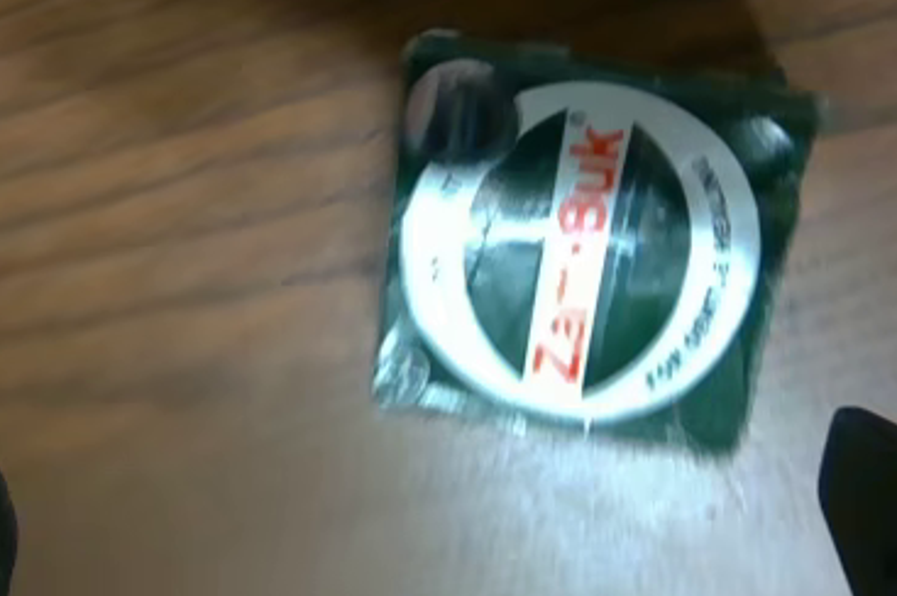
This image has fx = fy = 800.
What lateral and vertical jog brings the TCP onto the line toward the green packet located at 597,196 (meters)? Just the number. Use signs: + is right and down. +0.030, -0.025
How far away along the pointing direction is the green packet located at 597,196 from the gripper fingertips (meters)? Just the number. 0.035
